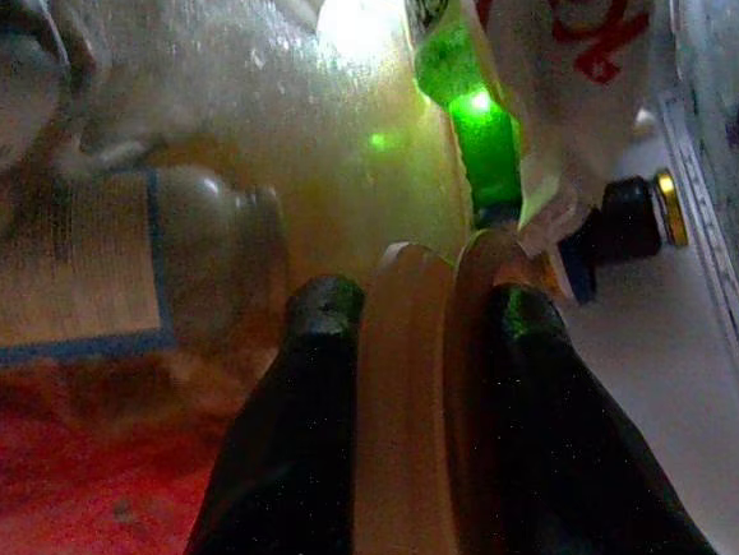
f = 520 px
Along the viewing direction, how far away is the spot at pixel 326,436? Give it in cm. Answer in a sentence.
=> In camera coordinates, the spot at pixel 326,436 has a depth of 6.3 cm.
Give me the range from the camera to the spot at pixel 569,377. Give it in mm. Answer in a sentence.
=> The depth of the spot at pixel 569,377 is 67 mm.
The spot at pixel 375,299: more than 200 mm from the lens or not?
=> no
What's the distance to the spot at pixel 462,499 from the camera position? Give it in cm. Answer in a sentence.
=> In camera coordinates, the spot at pixel 462,499 has a depth of 6.9 cm.
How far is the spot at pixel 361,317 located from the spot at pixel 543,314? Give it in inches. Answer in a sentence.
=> The actual distance between the spot at pixel 361,317 and the spot at pixel 543,314 is close to 1.1 in.
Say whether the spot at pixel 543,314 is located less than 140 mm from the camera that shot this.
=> yes
